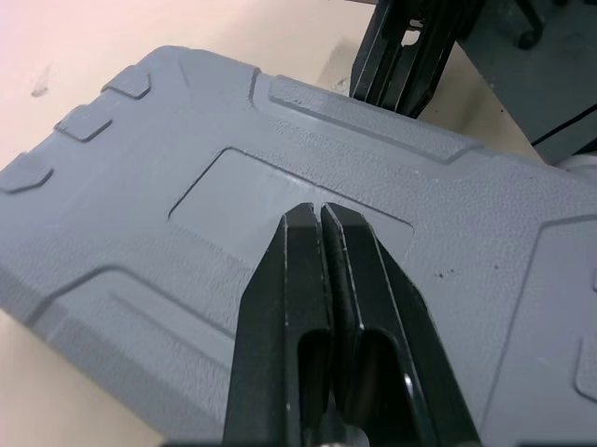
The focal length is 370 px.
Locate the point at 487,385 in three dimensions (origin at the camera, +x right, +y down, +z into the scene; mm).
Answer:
(42, 36, 79)

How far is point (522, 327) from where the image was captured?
8.5cm

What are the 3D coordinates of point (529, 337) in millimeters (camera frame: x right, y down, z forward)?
(54, 27, 83)

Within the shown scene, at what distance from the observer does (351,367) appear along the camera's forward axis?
0.061 meters

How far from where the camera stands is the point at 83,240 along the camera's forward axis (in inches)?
4.08

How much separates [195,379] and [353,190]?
0.221ft

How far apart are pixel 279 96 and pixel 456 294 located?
0.294 ft

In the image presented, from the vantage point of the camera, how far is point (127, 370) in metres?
0.084

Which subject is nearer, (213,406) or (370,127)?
(213,406)

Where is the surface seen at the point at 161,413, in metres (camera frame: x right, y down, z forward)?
(-0.030, 0.042, 0.080)

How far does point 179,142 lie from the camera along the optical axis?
0.401ft

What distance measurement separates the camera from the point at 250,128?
0.409 ft

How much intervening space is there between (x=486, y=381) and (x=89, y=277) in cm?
10.2

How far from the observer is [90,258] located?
101 millimetres

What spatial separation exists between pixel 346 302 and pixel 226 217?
55 millimetres

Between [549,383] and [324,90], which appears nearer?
[549,383]

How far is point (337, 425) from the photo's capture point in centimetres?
6.7

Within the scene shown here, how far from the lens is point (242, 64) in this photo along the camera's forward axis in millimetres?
140

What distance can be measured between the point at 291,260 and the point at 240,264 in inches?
1.41

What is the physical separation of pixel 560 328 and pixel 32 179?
0.153 m
